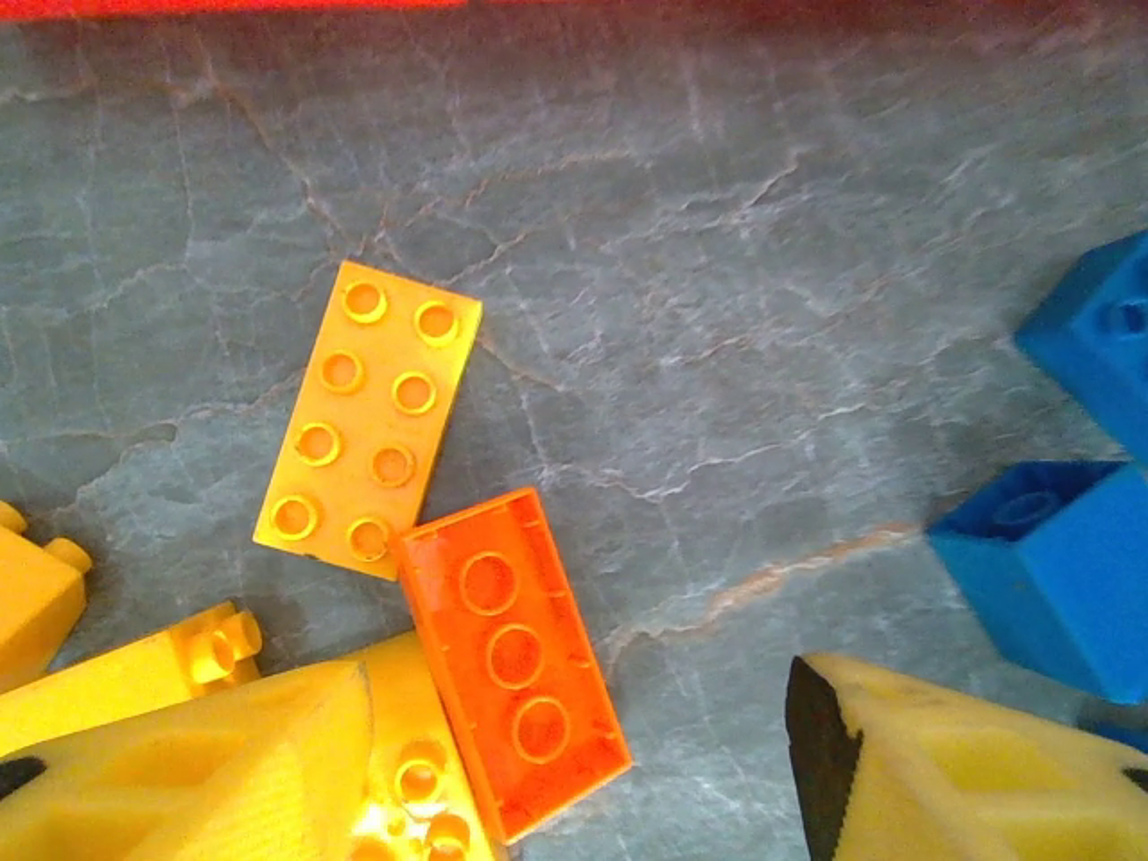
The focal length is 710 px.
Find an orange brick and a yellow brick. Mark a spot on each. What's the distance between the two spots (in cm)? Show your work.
Orange brick: pixel (499, 626), depth ≈ 14.6 cm
Yellow brick: pixel (201, 655), depth ≈ 12.8 cm
Difference across the image ≈ 5.3 cm
Depth difference = 14.6 - 12.8 = 1.8 cm
Distance = √(difference across the image² + depth difference²) = √(5.3² + 1.8²) = 5.6 cm
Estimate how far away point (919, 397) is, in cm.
17.3
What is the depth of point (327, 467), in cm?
15.0
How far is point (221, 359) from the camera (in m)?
0.159
